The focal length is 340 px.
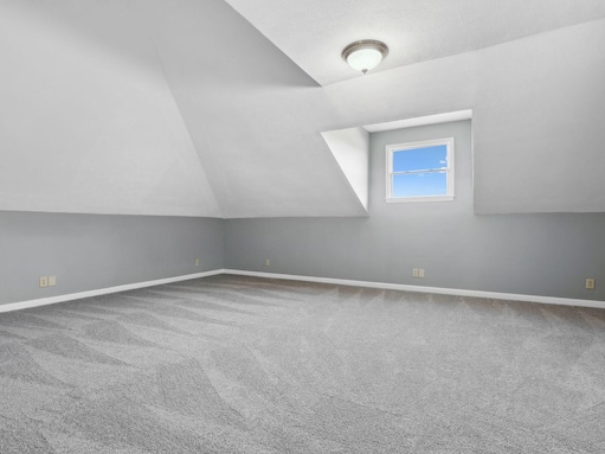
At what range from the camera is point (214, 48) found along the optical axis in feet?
11.1

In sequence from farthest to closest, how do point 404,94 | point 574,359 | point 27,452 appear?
point 404,94
point 574,359
point 27,452

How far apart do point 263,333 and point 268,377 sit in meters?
0.88

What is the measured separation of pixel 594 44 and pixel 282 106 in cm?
273

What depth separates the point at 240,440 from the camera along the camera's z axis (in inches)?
59.8

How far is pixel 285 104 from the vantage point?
12.5 feet

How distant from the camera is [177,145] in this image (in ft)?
15.2

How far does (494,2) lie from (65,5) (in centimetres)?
316

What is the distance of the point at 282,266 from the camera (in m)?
6.06

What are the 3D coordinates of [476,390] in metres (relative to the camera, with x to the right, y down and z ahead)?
(1.02, 0.95, 1.97)

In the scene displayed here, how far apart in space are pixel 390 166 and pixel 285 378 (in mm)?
3774

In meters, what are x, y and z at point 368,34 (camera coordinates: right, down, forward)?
(0.48, -1.37, 2.45)

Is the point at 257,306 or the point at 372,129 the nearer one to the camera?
the point at 257,306

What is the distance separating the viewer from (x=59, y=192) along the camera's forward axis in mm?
3986

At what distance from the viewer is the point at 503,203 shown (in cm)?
417

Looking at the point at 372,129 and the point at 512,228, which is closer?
the point at 512,228

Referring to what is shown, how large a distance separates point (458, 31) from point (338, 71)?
1013 mm

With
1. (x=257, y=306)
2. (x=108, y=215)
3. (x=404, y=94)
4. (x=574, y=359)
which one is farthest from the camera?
(x=108, y=215)

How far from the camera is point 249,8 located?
85.7 inches

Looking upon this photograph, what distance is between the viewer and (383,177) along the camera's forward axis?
5.13 meters

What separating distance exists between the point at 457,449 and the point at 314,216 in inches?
173

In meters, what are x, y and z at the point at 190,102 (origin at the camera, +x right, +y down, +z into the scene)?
(-1.35, -1.49, 4.14)

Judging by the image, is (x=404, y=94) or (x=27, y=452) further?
(x=404, y=94)
